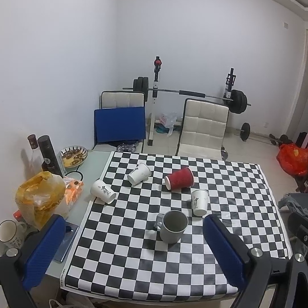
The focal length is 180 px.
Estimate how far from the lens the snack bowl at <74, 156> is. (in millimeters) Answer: Roughly 867 mm.
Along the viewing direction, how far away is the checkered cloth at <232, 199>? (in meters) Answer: Somewhere near 0.734 m.
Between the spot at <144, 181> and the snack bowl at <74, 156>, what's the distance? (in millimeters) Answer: It's about 403 mm.
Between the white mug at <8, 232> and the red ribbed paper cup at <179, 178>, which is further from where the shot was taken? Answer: The red ribbed paper cup is further.
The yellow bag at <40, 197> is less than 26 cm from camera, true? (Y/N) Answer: N
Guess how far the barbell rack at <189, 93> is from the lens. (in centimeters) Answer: 213.8 cm from the camera.
